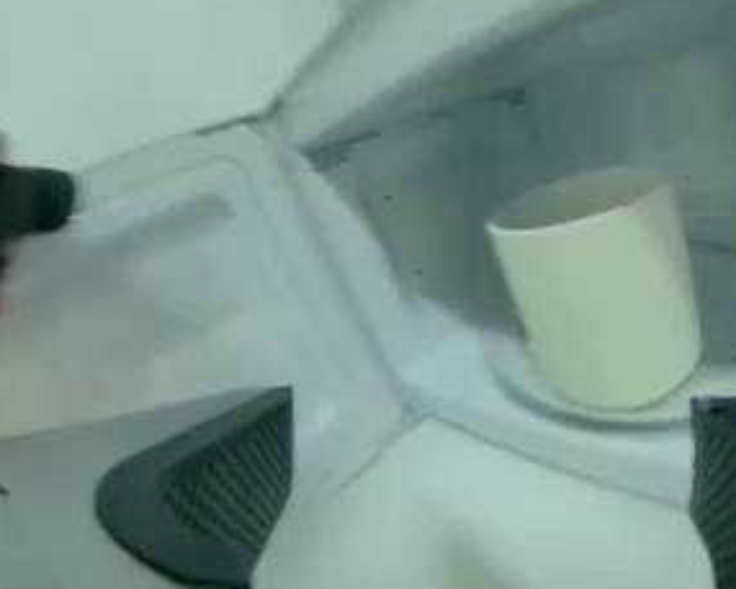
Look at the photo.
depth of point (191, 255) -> The camera is separated from point (191, 255) by 23.2 cm.
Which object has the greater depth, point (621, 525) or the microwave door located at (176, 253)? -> Of point (621, 525) and the microwave door located at (176, 253), the one sitting further away is the microwave door located at (176, 253).
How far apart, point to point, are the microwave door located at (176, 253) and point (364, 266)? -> A string stretched from the microwave door located at (176, 253) to point (364, 266) would measure 11.8 cm.
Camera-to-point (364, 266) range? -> The z-distance from the camera to point (364, 266) is 27.3 cm.
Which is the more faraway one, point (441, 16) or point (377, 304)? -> Of point (441, 16) and point (377, 304), the more distant from the viewpoint is point (377, 304).
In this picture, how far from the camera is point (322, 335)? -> Point (322, 335) lies at roughly 27.3 cm from the camera.
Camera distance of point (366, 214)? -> By my estimate, point (366, 214) is 26.8 cm from the camera.
